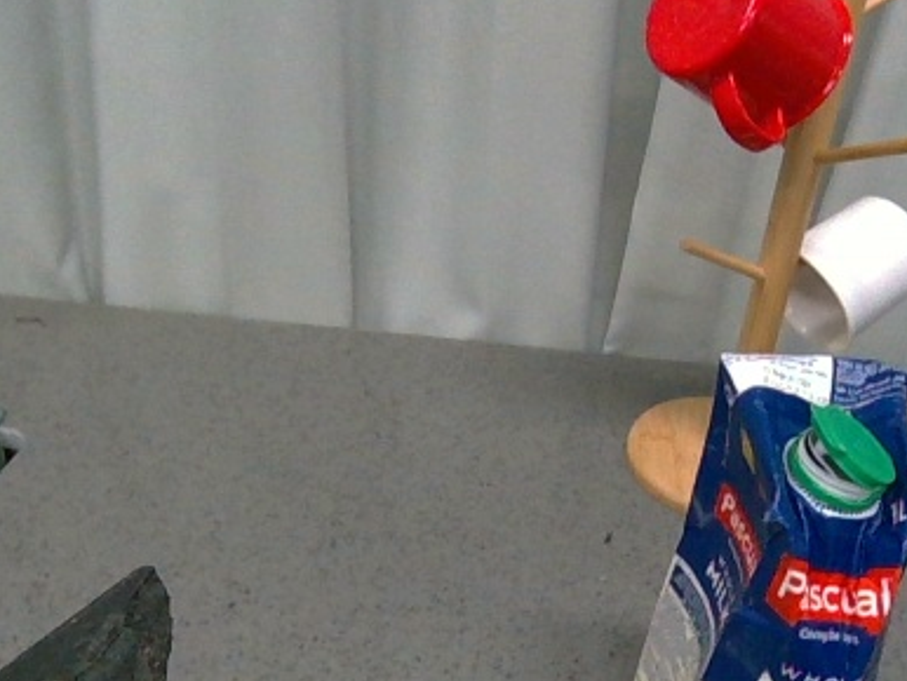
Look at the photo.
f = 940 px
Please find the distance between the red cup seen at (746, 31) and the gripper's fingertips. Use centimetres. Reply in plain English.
The red cup seen at (746, 31) is located 36.5 cm from the end effector's fingertips.
